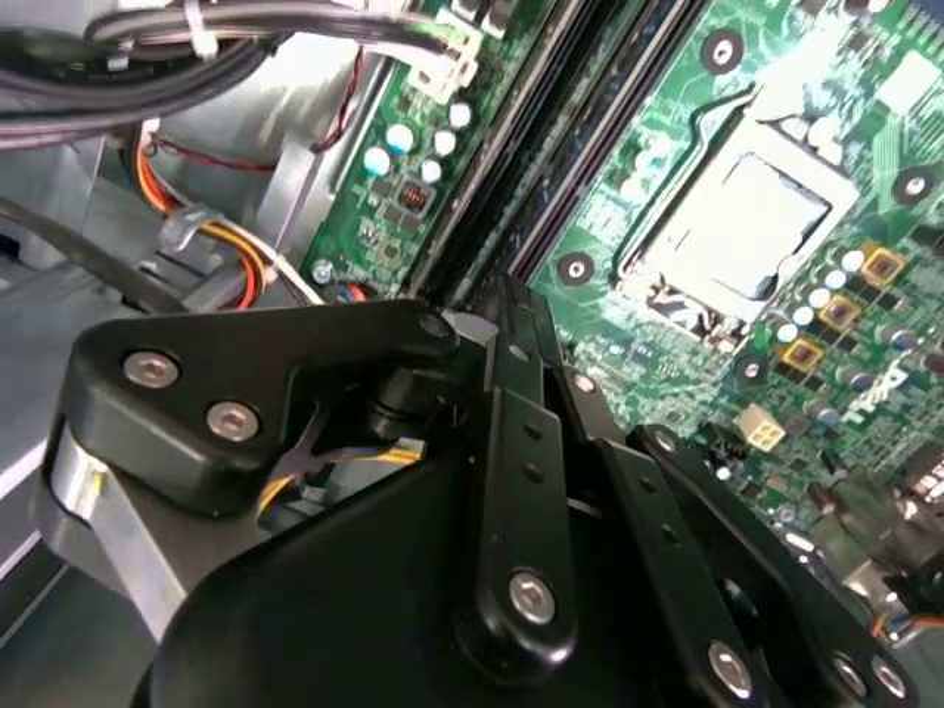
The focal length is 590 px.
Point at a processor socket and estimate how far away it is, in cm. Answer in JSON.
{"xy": [761, 202], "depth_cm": 18.0}
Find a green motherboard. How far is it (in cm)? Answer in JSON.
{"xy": [742, 276], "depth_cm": 19.0}
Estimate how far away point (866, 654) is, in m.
0.085
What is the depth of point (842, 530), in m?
0.227
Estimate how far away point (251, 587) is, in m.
0.059
